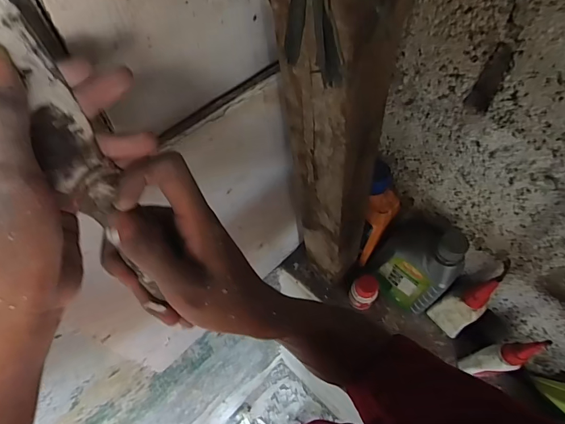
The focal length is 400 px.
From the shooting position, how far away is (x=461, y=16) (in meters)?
0.333

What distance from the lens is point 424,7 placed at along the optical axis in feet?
1.158

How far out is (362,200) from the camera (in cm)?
45.8

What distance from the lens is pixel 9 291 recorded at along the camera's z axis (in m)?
0.174

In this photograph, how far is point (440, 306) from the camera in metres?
0.619

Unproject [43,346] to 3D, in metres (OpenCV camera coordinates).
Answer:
(-0.123, 0.070, 0.207)

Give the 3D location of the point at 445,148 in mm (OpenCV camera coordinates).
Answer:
(179, -70, 444)

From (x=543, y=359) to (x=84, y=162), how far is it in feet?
2.106

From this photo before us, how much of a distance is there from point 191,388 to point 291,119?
0.669 meters

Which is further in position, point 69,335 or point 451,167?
point 451,167

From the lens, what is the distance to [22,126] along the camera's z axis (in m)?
0.176

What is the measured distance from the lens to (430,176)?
49.3 centimetres

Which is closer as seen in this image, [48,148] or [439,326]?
[48,148]

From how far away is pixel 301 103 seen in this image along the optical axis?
0.318 meters

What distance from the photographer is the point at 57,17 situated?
0.194 m

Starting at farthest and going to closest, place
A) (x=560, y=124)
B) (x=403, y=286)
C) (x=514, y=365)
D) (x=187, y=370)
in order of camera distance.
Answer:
(x=187, y=370)
(x=403, y=286)
(x=514, y=365)
(x=560, y=124)

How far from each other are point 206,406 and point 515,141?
941 millimetres

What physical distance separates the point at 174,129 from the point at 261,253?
317 millimetres

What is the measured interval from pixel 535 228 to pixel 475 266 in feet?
0.432

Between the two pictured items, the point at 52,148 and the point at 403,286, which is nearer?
the point at 52,148

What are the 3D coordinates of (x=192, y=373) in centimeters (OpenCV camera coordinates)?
(-17.1, 30.6, 76.2)

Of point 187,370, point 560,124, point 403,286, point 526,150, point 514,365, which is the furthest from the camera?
point 187,370

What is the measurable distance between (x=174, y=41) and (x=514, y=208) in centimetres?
36.9
